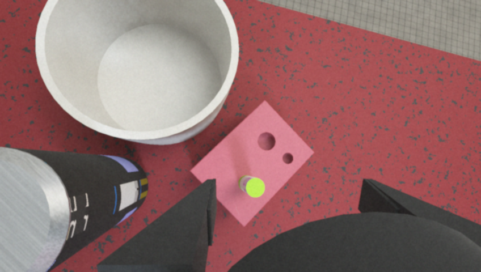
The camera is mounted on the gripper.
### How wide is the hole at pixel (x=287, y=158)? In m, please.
0.009 m

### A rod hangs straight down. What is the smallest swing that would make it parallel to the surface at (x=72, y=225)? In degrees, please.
1 degree

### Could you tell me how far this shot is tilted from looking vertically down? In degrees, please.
11 degrees

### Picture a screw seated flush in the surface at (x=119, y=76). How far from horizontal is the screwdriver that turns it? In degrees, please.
90 degrees

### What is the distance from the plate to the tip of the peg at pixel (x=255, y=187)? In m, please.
0.033 m

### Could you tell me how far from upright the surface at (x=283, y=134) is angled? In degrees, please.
90 degrees

